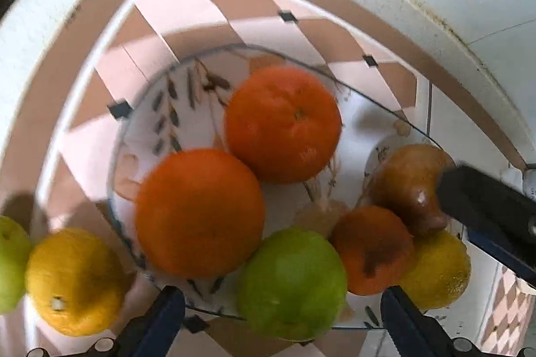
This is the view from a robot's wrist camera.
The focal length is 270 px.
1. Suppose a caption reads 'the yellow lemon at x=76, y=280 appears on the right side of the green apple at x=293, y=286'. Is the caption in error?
Yes
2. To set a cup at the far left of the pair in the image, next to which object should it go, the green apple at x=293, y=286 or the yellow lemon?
The yellow lemon
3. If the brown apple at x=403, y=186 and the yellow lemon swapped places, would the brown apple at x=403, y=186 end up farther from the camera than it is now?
No
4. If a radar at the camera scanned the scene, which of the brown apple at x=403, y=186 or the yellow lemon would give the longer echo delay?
The brown apple
